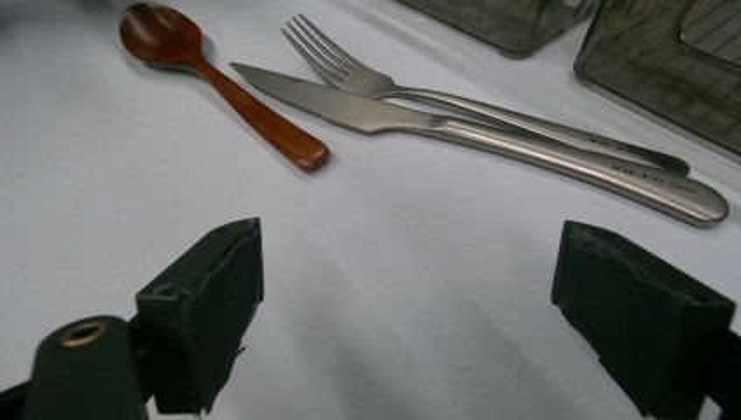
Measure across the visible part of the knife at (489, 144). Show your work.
True span ~ 22.2 cm
Endpoints: (239, 74), (727, 211)
Span in pixels = sqrt((727 - 239)**2 + (211 - 74)**2) = 507 px
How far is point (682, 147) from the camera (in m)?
0.16
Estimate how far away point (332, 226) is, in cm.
14.6
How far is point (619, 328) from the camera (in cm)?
6.8
